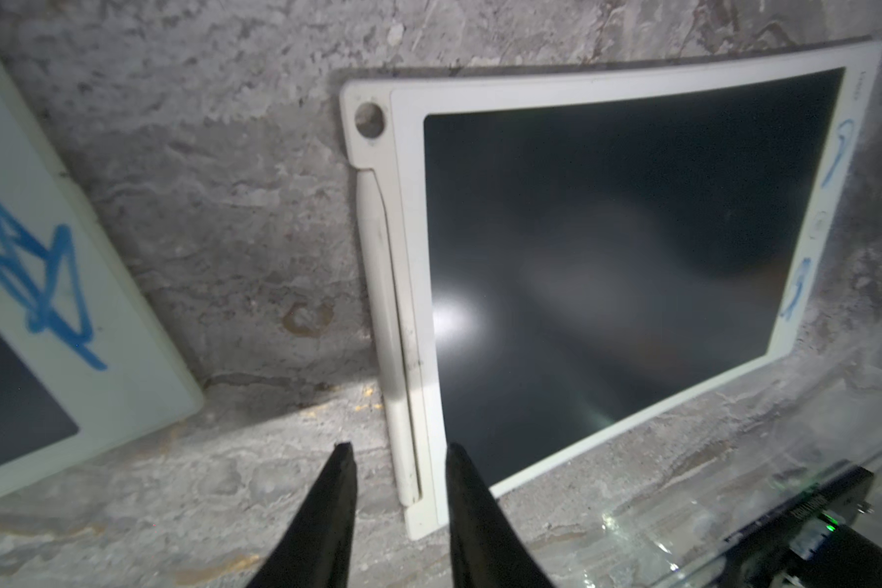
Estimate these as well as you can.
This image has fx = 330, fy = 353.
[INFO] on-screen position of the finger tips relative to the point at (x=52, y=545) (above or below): above
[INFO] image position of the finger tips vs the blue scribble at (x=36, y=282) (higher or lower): lower
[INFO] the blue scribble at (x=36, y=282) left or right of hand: left
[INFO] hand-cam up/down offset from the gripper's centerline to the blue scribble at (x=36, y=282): up 0.053 m
